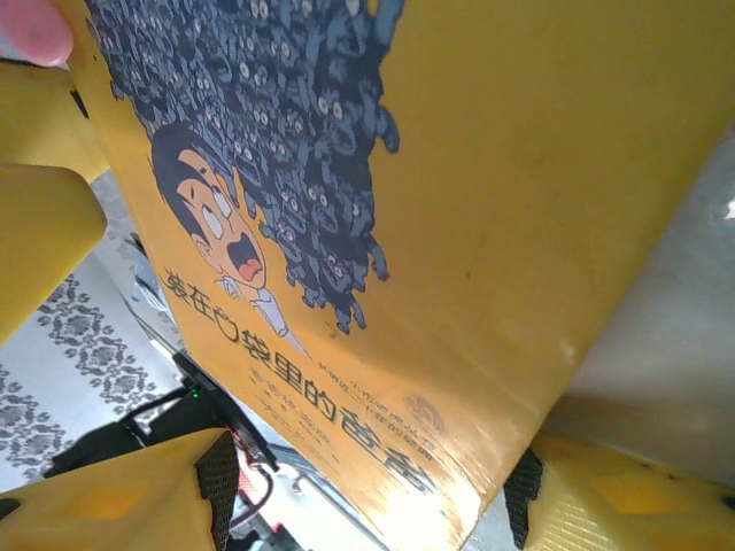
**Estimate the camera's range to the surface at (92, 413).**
0.677 m

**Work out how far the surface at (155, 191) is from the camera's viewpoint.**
0.129 m

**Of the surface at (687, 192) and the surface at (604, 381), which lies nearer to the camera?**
The surface at (687, 192)

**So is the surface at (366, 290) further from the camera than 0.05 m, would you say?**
Yes

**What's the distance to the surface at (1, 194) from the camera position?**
0.079 m

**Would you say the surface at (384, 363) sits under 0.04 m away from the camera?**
No

